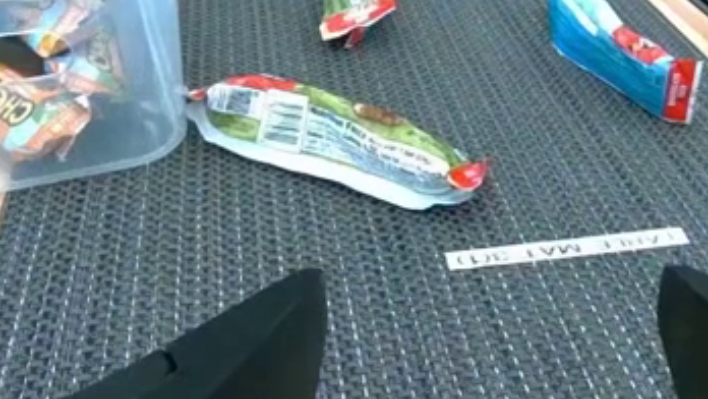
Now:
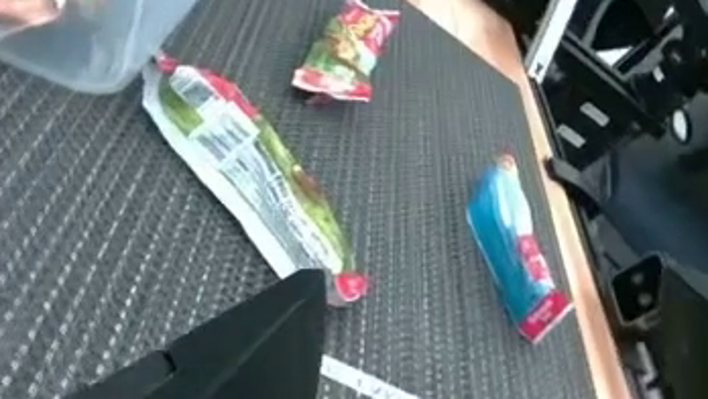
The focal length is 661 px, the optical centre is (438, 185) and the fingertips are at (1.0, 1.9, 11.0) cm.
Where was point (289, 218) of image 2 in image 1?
[379, 153]
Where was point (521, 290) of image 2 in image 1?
[644, 81]
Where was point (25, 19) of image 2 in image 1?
[70, 133]
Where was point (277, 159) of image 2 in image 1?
[337, 110]
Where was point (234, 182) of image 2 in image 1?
[318, 153]
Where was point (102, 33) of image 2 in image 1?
[140, 104]
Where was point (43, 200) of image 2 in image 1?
[172, 264]
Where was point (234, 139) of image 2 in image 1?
[294, 118]
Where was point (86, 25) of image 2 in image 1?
[123, 107]
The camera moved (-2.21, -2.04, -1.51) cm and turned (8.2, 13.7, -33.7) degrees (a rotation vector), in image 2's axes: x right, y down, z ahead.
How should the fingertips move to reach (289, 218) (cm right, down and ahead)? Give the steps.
Match in image 1: (379, 153)
Lens distortion: small
Corrected for the turn = (379, 153) rotated by (-8.2, -13.7, 33.7) degrees = (224, 168)
Shift in x = 224 − 289 = -65 px
Pixels from centre = 224 − 438 = -214 px
Depth = (focal length × move right − pixels from centre × move ahead) ÷ shift = (661 × (-2.21) − (-214) × (-1.51)) ÷ (-65) = (-1460.81 − 323.14) ÷ (-65) = -1783.95 ÷ (-65) = 27.4 cm
Right of the camera = (x − centre x) × depth ÷ focal length = (289 − 438) × 27.4 ÷ 661 = -6.2 cm
Down from the camera = (y − centre y) × depth ÷ focal length = (218 − 185) × 27.4 ÷ 661 = 1.4 cm
Offset = (right, down, depth) − fingertips = (-6.2, 1.4, 27.4) − (1.0, 1.9, 11.0) = (-7.2, -0.5, 16.4) cm
Between the fingers? no
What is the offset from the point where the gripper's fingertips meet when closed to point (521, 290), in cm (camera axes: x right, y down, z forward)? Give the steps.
Match in image 1: (644, 81)
Lens distortion: small
Corrected for the turn = (644, 81) rotated by (-8.2, -13.7, 33.7) degrees = (483, 255)
Shift in x = 483 − 521 = -38 px
Pixels from centre = 483 − 438 = 45 px
Depth = (focal length × move right − pixels from centre × move ahead) ÷ shift = (661 × (-2.21) − 45 × (-1.51)) ÷ (-38) = (-1460.81 − (-67.95)) ÷ (-38) = -1392.86 ÷ (-38) = 36.7 cm
Right of the camera = (x − centre x) × depth ÷ focal length = (521 − 438) × 36.7 ÷ 661 = 4.6 cm
Down from the camera = (y − centre y) × depth ÷ focal length = (290 − 185) × 36.7 ÷ 661 = 5.8 cm
Offset = (right, down, depth) − fingertips = (4.6, 5.8, 36.7) − (1.0, 1.9, 11.0) = (3.6, 3.9, 25.7) cm
Between the fingers? no
